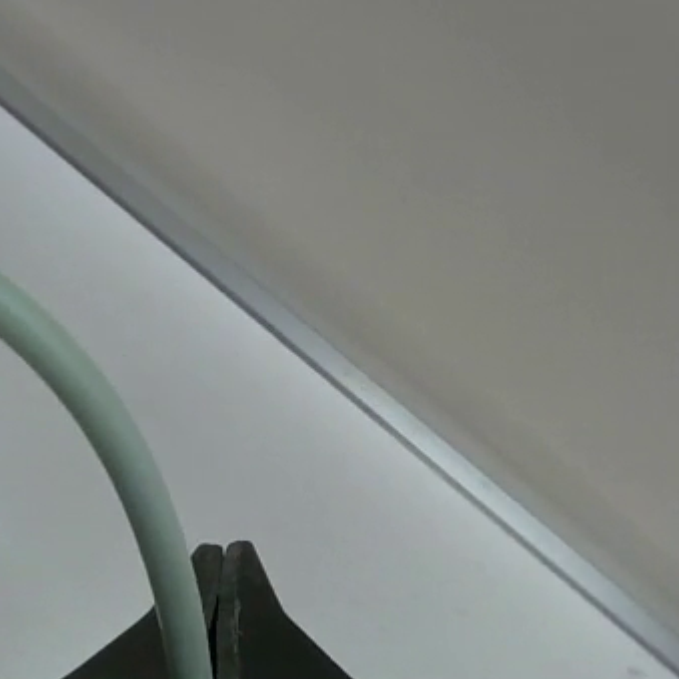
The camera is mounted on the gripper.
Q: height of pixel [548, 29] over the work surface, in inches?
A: 10.4 inches
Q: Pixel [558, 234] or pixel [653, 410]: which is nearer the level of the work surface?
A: pixel [653, 410]
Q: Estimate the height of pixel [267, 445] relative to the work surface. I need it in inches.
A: 0.0 inches
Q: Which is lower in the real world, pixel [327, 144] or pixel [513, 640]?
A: pixel [513, 640]
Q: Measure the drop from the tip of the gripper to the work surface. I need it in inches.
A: 12.8 inches
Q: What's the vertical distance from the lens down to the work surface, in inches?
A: 18.3 inches
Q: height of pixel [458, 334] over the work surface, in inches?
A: 2.9 inches
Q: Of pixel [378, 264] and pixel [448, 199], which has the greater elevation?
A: pixel [448, 199]
